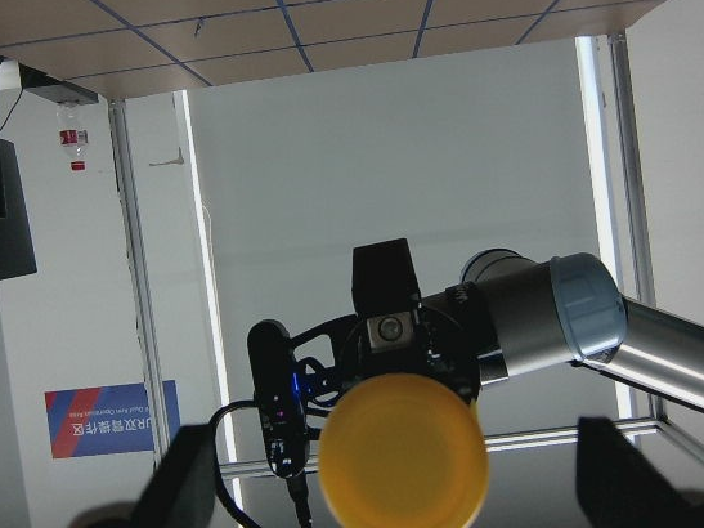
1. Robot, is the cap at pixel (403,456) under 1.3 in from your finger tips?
Yes.
